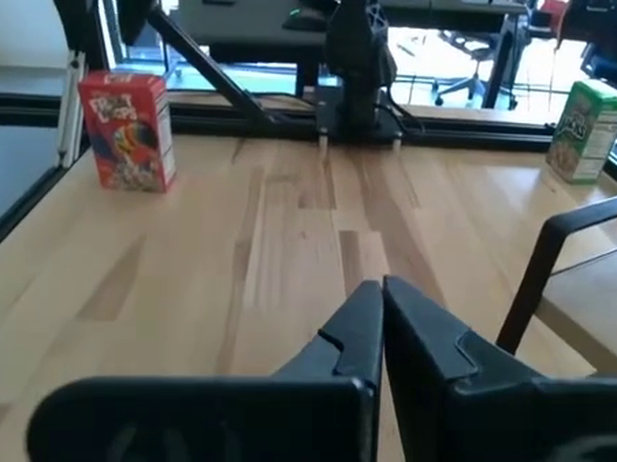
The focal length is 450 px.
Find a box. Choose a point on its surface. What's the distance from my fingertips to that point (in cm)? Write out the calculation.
Where the fingertips would meet: at (383, 292), depth: about 10.9 cm
Box: at (125, 104), depth: about 44.4 cm
Ahead = object depth - fingertip depth = 44.4 - 10.9 = 33.5 cm
Right of the fingertips: about -22.7 cm
Down from the fingertips: about -13.1 cm
Straight-line distance = sqrt(ahead^2 + right^2 + down^2) = sqrt(33.5^2 + (-22.7)^2 + (-13.1)^2) = 42.5 cm
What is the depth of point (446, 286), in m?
0.413
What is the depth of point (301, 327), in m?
0.356
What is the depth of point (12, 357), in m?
0.307
